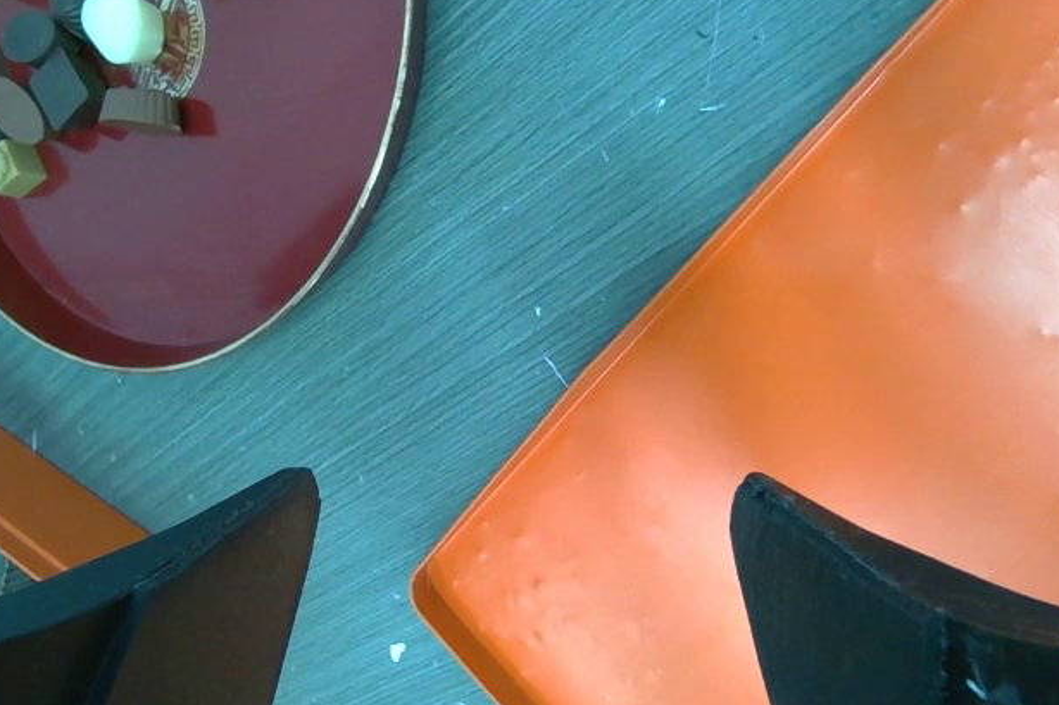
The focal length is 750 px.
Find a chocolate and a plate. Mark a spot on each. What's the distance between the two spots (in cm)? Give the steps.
Chocolate: at (137, 109), depth ≈ 31.3 cm
Plate: at (183, 233), depth ≈ 34.3 cm
Gap in the image plane ≈ 4.6 cm
Depth gap = 34.3 - 31.3 = 3.0 cm
Total distance = √(gap in the image plane² + depth gap²) = √(4.6² + 3.0²) = 5.5 cm
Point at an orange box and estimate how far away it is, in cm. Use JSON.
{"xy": [954, 338], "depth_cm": 24.1}
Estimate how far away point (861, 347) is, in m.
0.25
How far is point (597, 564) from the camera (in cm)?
29.8
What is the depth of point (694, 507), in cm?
28.1
